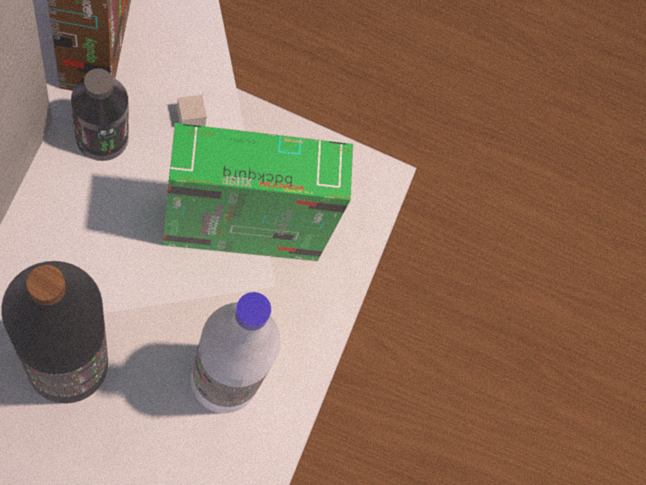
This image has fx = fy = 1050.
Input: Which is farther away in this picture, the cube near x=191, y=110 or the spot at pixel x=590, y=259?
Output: the spot at pixel x=590, y=259
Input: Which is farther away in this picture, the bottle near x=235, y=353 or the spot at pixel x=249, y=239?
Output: the spot at pixel x=249, y=239
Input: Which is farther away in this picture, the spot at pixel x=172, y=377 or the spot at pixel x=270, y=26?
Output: the spot at pixel x=270, y=26
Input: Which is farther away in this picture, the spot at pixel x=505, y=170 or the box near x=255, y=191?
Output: the spot at pixel x=505, y=170
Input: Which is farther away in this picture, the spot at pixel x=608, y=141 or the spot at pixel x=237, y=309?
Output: the spot at pixel x=608, y=141
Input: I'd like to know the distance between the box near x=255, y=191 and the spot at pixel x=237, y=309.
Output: 0.19 m
